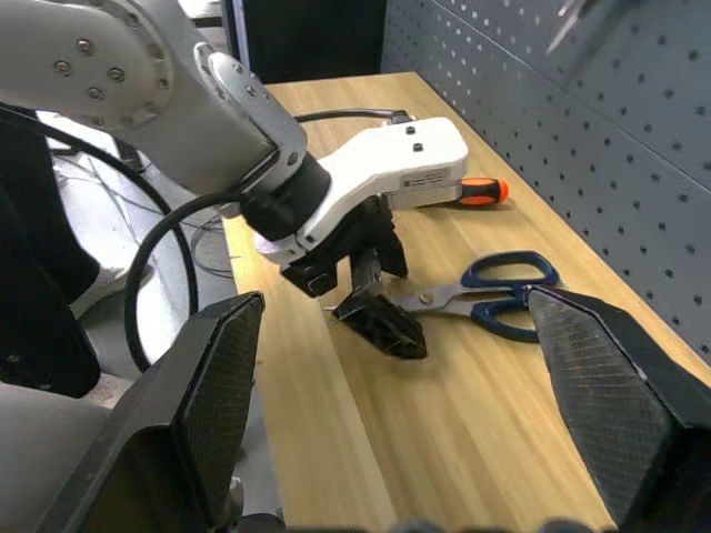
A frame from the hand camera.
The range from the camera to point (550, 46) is 35.5 cm.
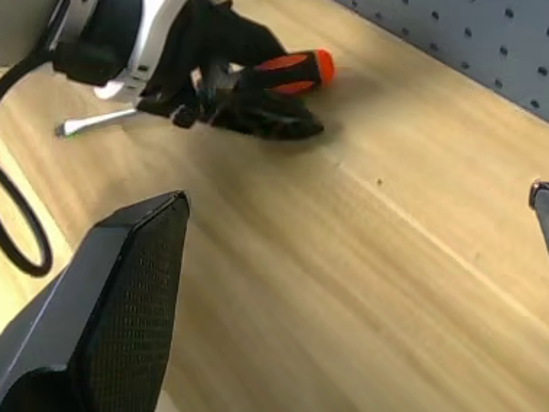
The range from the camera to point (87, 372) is 6.8 cm.
